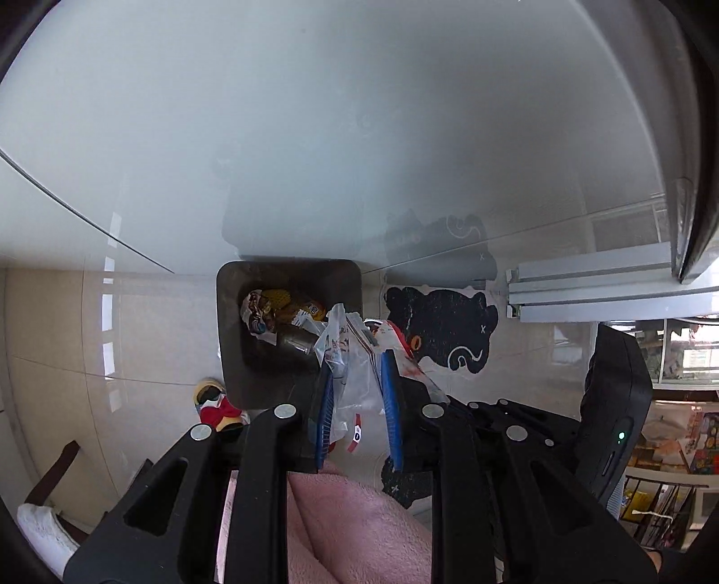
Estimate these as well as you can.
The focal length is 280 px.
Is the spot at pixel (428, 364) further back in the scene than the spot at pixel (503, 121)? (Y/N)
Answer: Y
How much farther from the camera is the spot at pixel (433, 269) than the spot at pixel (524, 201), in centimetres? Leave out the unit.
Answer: 35.2
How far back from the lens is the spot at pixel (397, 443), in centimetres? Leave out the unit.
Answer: 6.6
